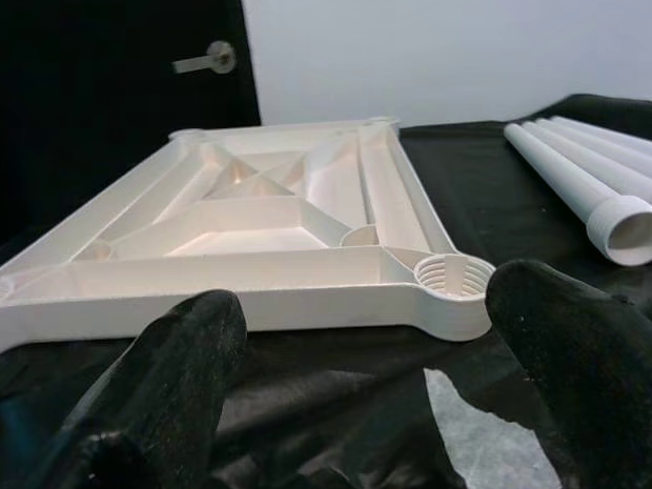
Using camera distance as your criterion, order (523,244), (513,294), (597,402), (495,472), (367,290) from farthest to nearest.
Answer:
1. (523,244)
2. (367,290)
3. (495,472)
4. (513,294)
5. (597,402)

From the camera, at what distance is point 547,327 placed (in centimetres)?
8.0

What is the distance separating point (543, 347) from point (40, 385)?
11.62 inches

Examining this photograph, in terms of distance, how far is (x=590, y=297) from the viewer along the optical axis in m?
0.075

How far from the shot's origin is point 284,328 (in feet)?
0.953

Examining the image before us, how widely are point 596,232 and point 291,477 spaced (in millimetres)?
290

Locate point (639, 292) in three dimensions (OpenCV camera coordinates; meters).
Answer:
(0.219, 0.034, 0.292)

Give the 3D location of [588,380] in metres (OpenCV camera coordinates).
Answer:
(0.043, 0.022, 0.068)

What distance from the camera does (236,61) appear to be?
2.937 ft

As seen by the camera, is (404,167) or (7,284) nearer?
(7,284)

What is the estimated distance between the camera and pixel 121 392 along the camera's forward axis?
6.1cm

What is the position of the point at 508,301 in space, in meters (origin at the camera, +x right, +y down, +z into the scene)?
(0.041, 0.013, 0.096)

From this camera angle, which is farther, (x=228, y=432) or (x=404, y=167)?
(x=404, y=167)

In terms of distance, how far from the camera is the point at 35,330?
295 mm

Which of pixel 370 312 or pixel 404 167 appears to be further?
pixel 404 167

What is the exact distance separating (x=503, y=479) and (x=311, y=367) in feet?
0.390

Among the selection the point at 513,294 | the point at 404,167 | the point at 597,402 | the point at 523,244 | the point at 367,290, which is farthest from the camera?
the point at 404,167

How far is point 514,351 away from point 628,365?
32 millimetres

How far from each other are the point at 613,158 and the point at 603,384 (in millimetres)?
508

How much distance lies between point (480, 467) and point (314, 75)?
2.568 feet

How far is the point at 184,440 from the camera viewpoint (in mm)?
68

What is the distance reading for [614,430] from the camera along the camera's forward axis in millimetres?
63

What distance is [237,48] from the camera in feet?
2.760
